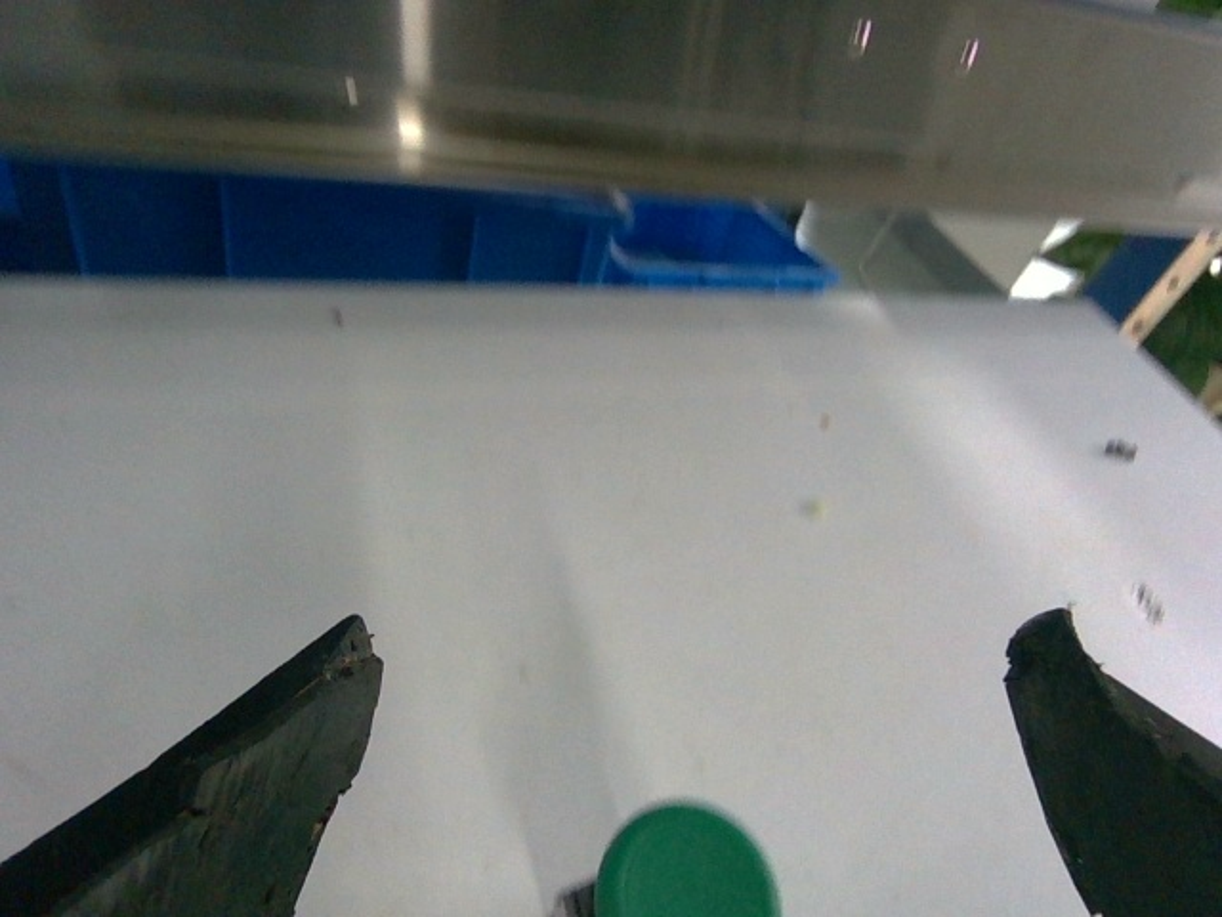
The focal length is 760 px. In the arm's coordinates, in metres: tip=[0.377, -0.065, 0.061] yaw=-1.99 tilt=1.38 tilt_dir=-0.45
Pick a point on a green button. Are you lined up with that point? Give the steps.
Green button: pixel (688, 870)
Where the gripper would land if lowered straight down: (592, 883)
Offset right in the picture ≈ 0.021 m
Offset up in the picture ≈ 0.004 m
Picture right, in the arm's axes = (cos(yaw), sin(yaw)) = (cos(-1.99), sin(-1.99)) = (-0.407, -0.913)
Picture up, in the arm's axes = (-sin(yaw), cos(yaw)) = (0.913, -0.407)
Move = offset right * picture right + offset up * picture up = 0.021 * (-0.407, -0.913) + 0.004 * (0.913, -0.407) = (-0.005, -0.021) m
Goal = tip + move = (0.377, -0.065) + (-0.005, -0.021) = (0.372, -0.086) m
Length of the move = sqrt((-0.005)^2 + (-0.021)^2) = 0.022 m
Lined up (within 0.02 m)? 0.022 >= 0.02, so no
